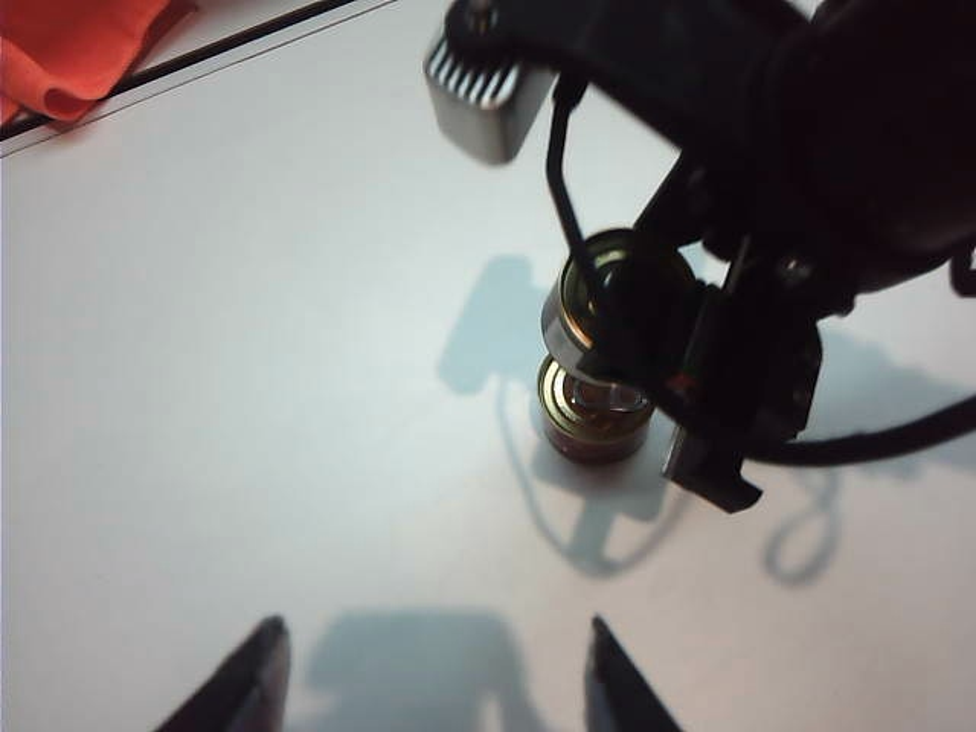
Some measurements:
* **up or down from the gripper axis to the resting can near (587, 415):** down
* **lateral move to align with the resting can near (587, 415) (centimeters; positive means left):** -4.5
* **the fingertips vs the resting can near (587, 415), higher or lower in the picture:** lower
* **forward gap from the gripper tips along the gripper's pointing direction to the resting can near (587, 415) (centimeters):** 18.9
